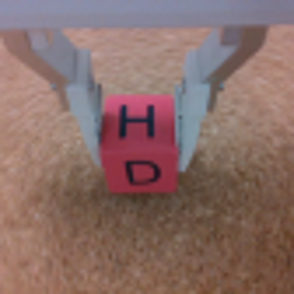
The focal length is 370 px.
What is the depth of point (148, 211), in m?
0.193
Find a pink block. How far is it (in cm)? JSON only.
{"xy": [138, 148], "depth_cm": 16.7}
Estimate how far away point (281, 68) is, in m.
0.255
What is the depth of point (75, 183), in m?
0.208
